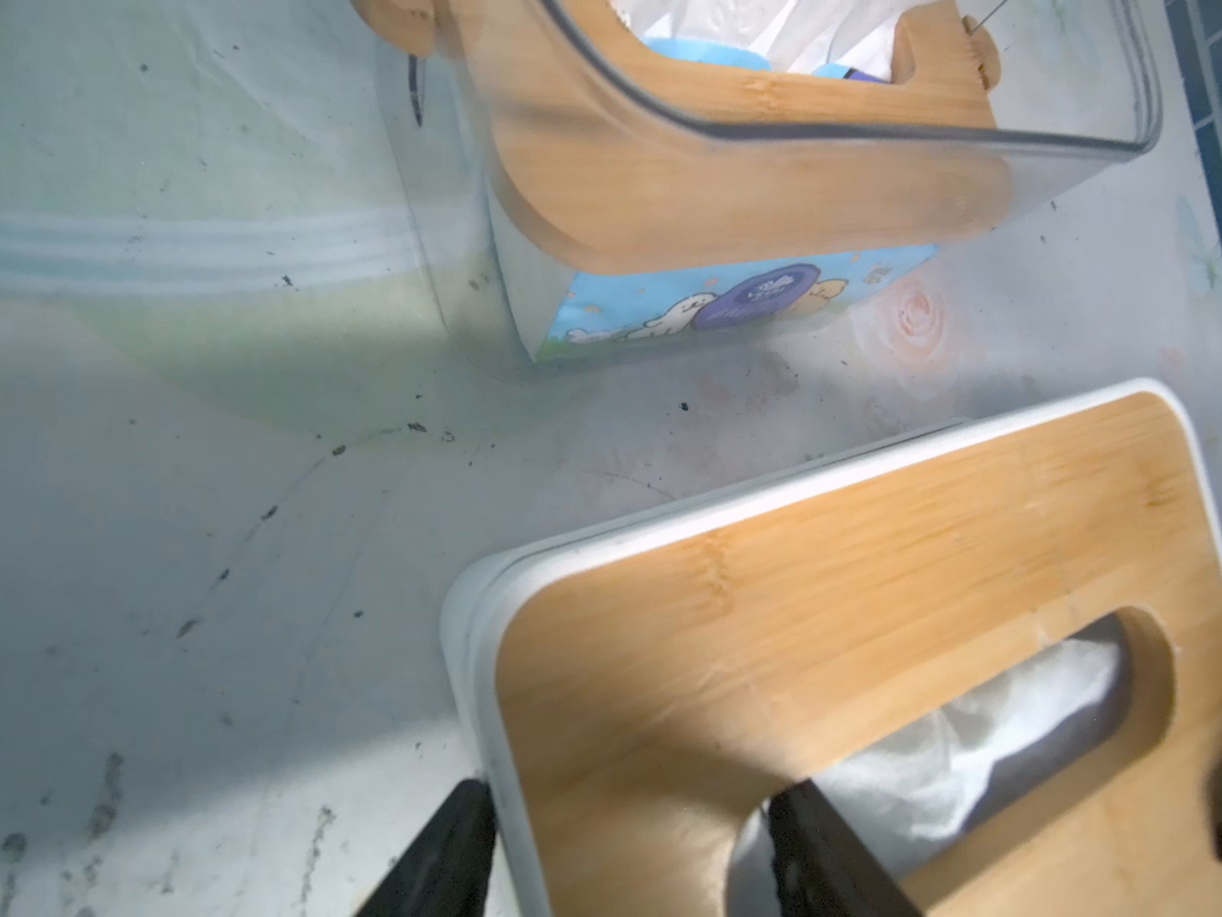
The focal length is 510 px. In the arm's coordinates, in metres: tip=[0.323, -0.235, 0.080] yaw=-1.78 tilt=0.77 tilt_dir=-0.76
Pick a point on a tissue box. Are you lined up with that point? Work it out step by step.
Tissue box: at (869, 556)
Spot straight below the gripper: (633, 782)
Gap right in the image: about 0.044 m
Gap up in the image: about 0.039 m
Image right, in the arm's axes = (cos(yaw), sin(yaw)) = (cos(-1.78), sin(-1.78)) = (-0.208, -0.978)
Image up, in the arm's axes = (-sin(yaw), cos(yaw)) = (0.978, -0.208)
Move = gap right * image right + gap up * image up = 0.044 * (-0.208, -0.978) + 0.039 * (0.978, -0.208) = (0.029, -0.051) m
Target = tip + move = (0.323, -0.235) + (0.029, -0.051) = (0.352, -0.286) m
Length of the move = sqrt(0.029^2 + (-0.051)^2) = 0.059 m
Lined up (within 0.02 m)? 0.059 >= 0.02, so no
